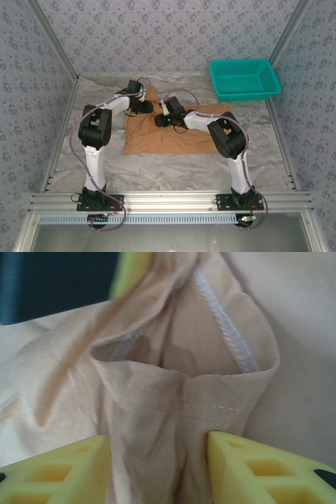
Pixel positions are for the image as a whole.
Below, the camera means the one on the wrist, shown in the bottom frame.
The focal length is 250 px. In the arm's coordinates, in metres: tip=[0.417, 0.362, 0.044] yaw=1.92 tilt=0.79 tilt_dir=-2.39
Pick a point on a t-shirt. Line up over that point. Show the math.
T-shirt: at (160, 408)
Spot straight below the gripper: (165, 443)
Gap right in the picture ≈ -0.002 m
Gap up in the picture ≈ 0.015 m
Picture right, in the arm's axes = (cos(yaw), sin(yaw)) = (cos(1.92), sin(1.92)) = (-0.342, 0.940)
Picture up, in the arm's axes = (-sin(yaw), cos(yaw)) = (-0.940, -0.342)
Move = gap right × picture right + gap up × picture up = -0.002 × (-0.342, 0.940) + 0.015 × (-0.940, -0.342) = (-0.013, -0.007) m
New position = tip + move = (0.417, 0.362) + (-0.013, -0.007) = (0.404, 0.355) m
Distance to move = √((-0.013)² + (-0.007)²) = 0.015 m
Lined up to begin with (within 0.02 m)? 0.015 < 0.02, so yes
